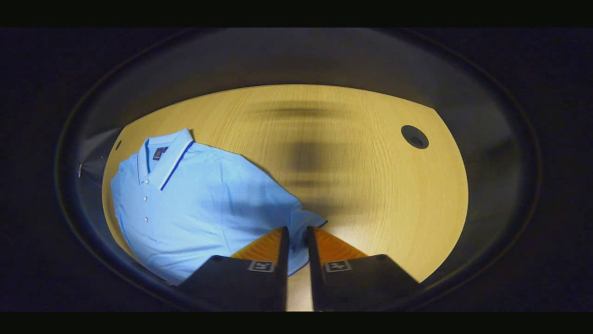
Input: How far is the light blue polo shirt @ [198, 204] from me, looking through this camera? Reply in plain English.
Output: That's 15.0cm.
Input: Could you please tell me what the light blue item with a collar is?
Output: A polo shirt
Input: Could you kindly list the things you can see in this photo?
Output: I can see a garment, a table with a dark round fitting, and a pair of black and orange gripper fingers.
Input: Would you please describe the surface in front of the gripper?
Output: It is a light wooden tabletop with a dark round hole or fitting near one corner.
